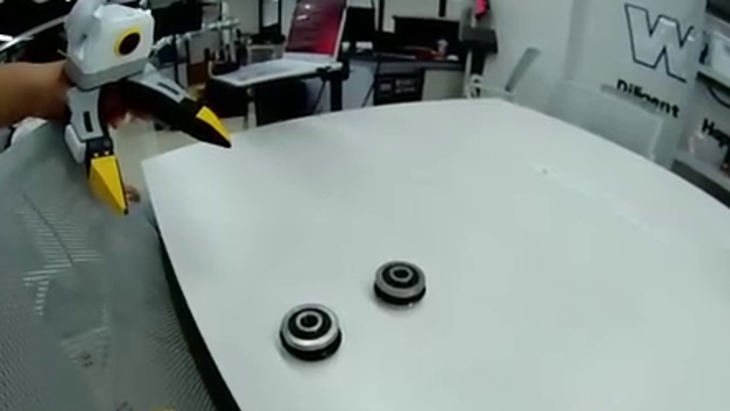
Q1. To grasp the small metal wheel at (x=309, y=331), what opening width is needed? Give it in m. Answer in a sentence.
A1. To fit around the small metal wheel at (x=309, y=331), the fingers should spread 0.043 metres.

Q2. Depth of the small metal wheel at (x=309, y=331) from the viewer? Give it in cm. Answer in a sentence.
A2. The small metal wheel at (x=309, y=331) is at a depth of 23.1 centimetres.

